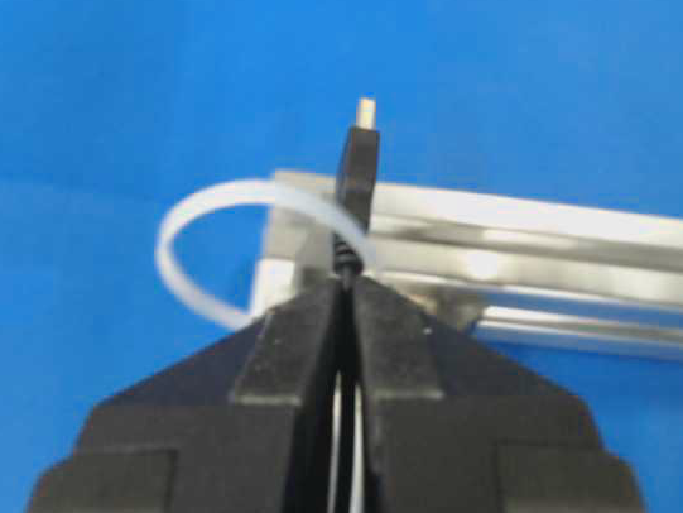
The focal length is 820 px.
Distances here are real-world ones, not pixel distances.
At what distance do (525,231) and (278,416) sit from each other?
0.417ft

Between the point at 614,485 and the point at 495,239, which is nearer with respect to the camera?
the point at 614,485

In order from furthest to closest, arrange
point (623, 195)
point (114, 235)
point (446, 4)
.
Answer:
point (446, 4) → point (623, 195) → point (114, 235)

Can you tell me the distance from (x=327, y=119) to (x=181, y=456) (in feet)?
0.61

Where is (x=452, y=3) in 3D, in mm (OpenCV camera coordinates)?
(39, -90, 291)

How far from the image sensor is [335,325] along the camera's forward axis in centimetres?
13.8

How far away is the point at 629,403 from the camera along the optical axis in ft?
0.70

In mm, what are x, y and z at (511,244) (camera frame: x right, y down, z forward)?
(42, -3, 202)

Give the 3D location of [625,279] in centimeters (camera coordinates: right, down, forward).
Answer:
(6.9, 0.6, 19.8)

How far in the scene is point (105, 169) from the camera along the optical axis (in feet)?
0.79

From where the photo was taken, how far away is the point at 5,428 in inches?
7.76

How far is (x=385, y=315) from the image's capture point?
12.8cm

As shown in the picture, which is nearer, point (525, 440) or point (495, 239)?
point (525, 440)

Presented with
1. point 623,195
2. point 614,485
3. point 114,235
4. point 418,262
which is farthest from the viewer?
point 623,195

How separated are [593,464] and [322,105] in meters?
0.20

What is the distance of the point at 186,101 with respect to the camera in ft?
0.84

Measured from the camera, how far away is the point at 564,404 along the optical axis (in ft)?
0.30

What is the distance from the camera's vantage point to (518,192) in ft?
0.81

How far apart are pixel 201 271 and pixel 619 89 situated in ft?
0.50

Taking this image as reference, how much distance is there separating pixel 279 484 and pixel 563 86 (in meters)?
0.22

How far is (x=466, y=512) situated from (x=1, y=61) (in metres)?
0.23

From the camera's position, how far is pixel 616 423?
0.695 ft

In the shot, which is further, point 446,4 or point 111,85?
point 446,4
